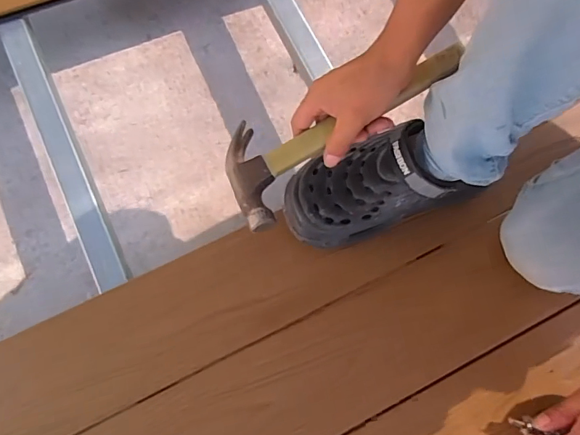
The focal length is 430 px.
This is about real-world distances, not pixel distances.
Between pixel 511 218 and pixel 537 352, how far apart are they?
18.5 cm

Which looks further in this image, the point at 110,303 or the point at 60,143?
the point at 60,143

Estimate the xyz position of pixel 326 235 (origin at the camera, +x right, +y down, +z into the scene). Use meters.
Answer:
(0.045, 0.022, 0.533)

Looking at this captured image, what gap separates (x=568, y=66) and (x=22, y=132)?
2.620 feet

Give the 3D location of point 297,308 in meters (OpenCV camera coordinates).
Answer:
(0.009, 0.117, 0.554)

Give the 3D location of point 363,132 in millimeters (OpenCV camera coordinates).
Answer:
(79, -91, 465)

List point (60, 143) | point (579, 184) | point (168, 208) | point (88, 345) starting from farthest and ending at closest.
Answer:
point (168, 208) → point (60, 143) → point (88, 345) → point (579, 184)

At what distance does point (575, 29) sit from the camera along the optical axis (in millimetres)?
269

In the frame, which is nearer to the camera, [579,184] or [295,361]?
[579,184]

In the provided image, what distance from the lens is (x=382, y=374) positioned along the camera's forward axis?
53.6 cm

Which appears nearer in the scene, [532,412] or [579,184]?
[579,184]

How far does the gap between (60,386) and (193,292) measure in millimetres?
187

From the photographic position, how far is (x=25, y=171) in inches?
28.61

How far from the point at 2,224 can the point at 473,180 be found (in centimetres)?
70.8

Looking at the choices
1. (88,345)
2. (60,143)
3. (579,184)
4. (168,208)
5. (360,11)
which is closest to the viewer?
(579,184)

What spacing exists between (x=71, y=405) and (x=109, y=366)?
0.06m

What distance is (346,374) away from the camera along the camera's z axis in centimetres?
53.6

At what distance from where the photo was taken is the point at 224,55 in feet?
2.60

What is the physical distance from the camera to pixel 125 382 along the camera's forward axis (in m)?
0.52

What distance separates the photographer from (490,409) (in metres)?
0.53

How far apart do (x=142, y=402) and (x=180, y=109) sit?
1.584 ft

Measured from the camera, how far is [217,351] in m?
0.53

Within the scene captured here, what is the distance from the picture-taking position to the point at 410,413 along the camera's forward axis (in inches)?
20.53
